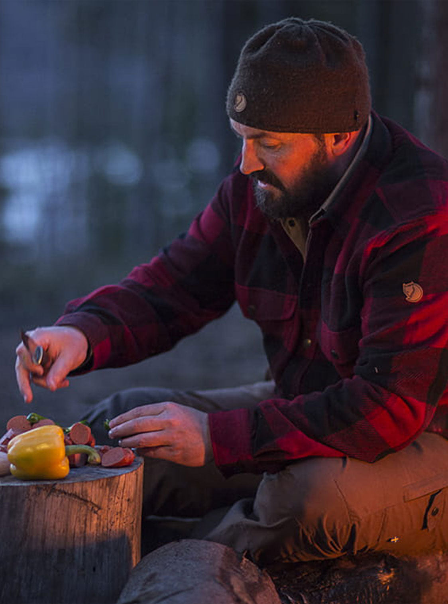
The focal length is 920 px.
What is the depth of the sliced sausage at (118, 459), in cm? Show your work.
Edges: (101, 457), (135, 457)
Actual size ≈ 9.3 cm
Size in the image = 135 - 101 = 34 px
Depth = focal length · actual size / size in the image = 920 · 9.3 / 34 = 251.6 cm
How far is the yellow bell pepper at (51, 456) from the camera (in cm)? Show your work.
Edges: (9, 469), (97, 451)
Actual size ≈ 23.4 cm
Size in the image = √((97 - 9)² + (469 - 451)²) = 90 px
Depth = focal length · actual size / size in the image = 920 · 23.4 / 90 = 239.2 cm
